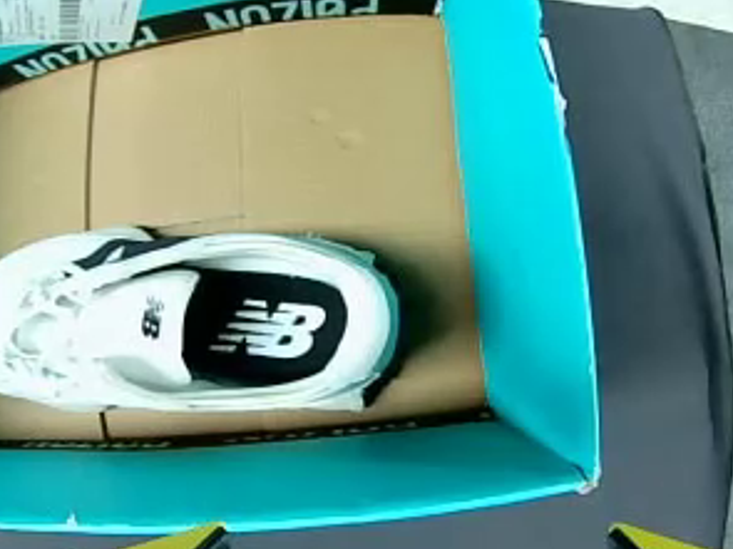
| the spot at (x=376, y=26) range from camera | 0.338m |
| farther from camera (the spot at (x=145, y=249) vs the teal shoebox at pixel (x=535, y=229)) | the spot at (x=145, y=249) |
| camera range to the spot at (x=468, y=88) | 0.290m |
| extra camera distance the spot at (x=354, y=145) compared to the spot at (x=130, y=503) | 0.147m |
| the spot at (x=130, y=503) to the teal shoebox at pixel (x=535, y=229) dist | 0.201m |
